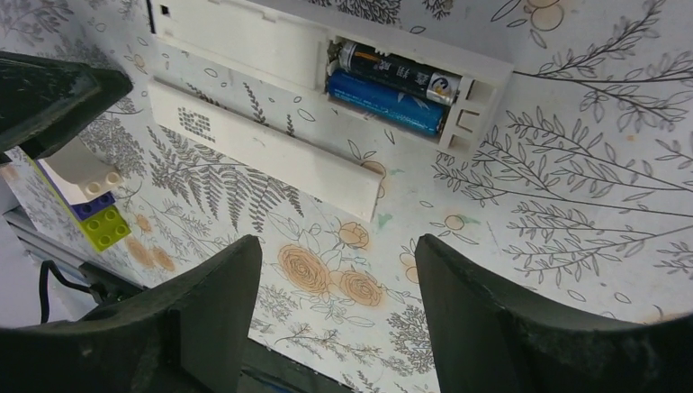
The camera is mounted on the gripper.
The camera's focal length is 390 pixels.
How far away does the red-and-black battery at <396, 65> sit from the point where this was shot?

12.6 centimeters or so.

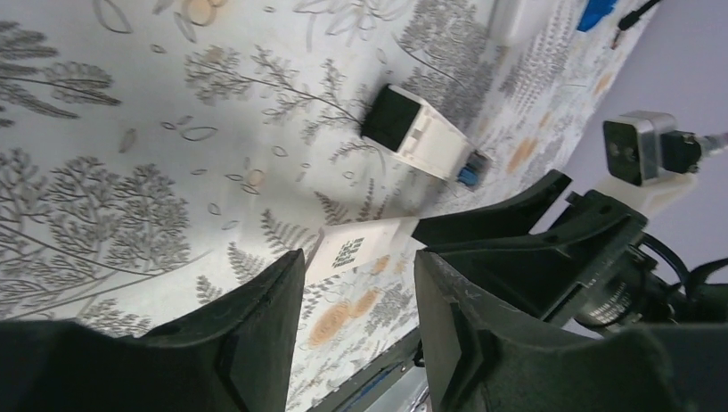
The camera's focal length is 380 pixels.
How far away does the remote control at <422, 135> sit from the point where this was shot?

18.2 centimeters or so.

